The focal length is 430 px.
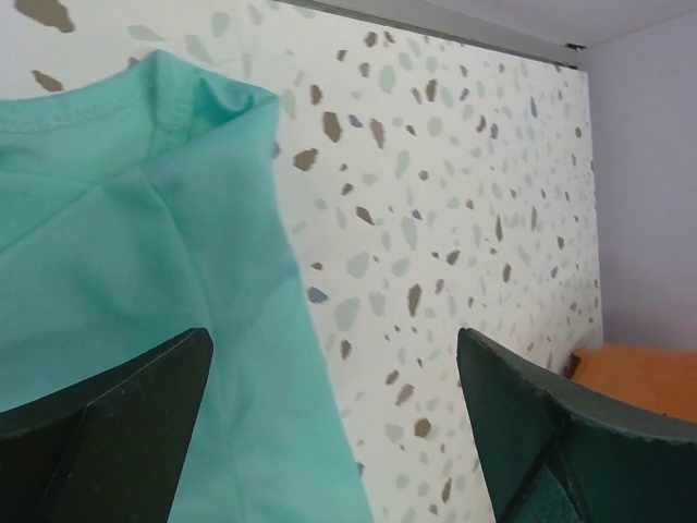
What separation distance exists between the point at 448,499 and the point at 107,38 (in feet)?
1.27

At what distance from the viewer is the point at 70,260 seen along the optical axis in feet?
0.57

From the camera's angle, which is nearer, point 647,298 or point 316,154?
point 316,154

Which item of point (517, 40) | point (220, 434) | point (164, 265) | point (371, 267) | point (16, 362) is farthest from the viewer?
point (517, 40)

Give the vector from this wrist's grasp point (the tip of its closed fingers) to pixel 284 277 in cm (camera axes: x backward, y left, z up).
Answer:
(-9.1, 3.2, 1.8)

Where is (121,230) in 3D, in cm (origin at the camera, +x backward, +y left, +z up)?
(-18.5, 10.3, 1.5)

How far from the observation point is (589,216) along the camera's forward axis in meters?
0.56

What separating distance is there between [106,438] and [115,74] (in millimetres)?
163

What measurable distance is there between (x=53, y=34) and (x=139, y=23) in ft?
0.12

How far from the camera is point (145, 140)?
0.19 metres

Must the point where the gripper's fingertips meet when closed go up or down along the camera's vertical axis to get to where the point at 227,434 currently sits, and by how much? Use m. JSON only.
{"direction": "down", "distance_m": 0.064}

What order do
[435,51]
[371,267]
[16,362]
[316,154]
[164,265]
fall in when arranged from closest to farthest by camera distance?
[16,362] → [164,265] → [316,154] → [371,267] → [435,51]

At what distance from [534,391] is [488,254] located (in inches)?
12.40

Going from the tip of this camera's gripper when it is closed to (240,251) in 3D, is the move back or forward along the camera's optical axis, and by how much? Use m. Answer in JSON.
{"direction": "forward", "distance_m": 0.073}

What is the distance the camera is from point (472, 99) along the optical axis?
367 mm

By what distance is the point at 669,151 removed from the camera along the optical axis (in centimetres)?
53.1

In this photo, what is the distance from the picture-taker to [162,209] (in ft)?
0.64

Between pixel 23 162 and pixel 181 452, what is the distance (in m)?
0.13

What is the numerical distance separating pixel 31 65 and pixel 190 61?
65 mm

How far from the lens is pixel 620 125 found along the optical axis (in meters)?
0.56

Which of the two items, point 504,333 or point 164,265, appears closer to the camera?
point 164,265

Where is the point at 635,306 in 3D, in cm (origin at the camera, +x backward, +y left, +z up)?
(-59.7, -39.8, -5.9)

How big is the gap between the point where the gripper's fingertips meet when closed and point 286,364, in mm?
106

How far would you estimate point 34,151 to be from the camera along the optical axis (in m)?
0.16

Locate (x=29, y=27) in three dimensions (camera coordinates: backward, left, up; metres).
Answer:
(-0.163, 0.126, 0.092)

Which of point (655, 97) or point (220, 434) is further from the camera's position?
point (655, 97)

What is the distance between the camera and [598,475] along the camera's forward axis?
6.4cm
